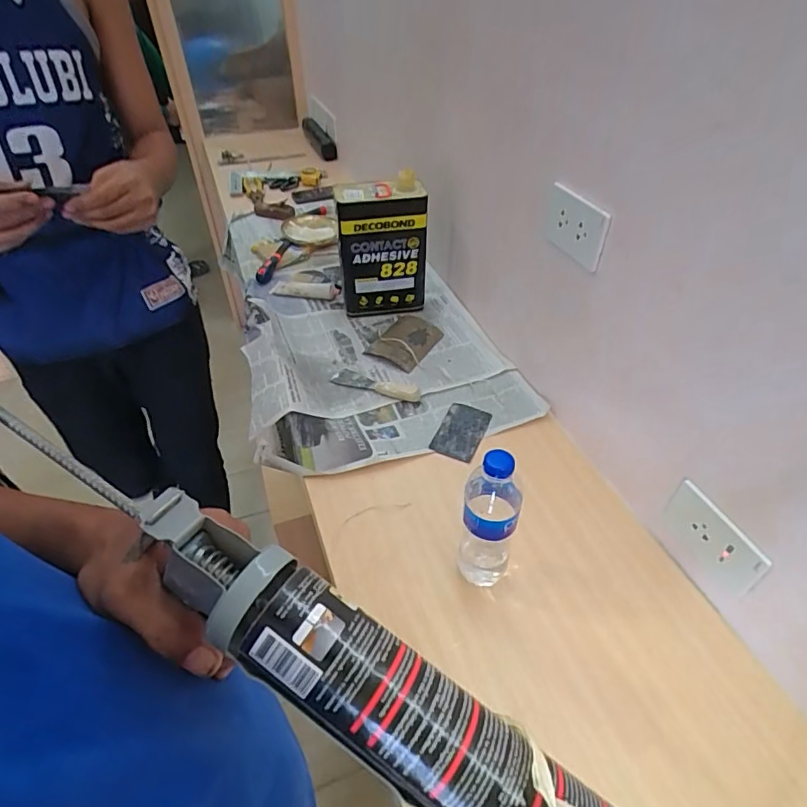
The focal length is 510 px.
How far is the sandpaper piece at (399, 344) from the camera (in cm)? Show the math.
Edges: (364, 352), (443, 334)
Real span ≈ 15.4 cm
Span in the image = √((443 − 364)² + (352 − 334)²) = 81 px
Depth = focal length × real span / span in the image = 510 × 15.4 / 81 = 97.0 cm
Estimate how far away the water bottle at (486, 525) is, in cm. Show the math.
Edges: (497, 448), (484, 587)
Real span ≈ 15.9 cm
Span in the image = √((497 − 484)² + (587 − 448)²) = 140 px
Depth = focal length × real span / span in the image = 510 × 15.9 / 140 = 57.9 cm
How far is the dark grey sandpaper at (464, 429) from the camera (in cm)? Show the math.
Edges: (473, 407), (448, 457)
Real span ≈ 9.1 cm
Span in the image = √((473 − 448)² + (457 − 407)²) = 56 px
Depth = focal length × real span / span in the image = 510 × 9.1 / 56 = 82.9 cm
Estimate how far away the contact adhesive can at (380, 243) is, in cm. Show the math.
Edges: (379, 181), (390, 314)
Real span ≈ 25.8 cm
Span in the image = √((390 − 379)² + (314 − 181)²) = 133 px
Depth = focal length × real span / span in the image = 510 × 25.8 / 133 = 98.9 cm
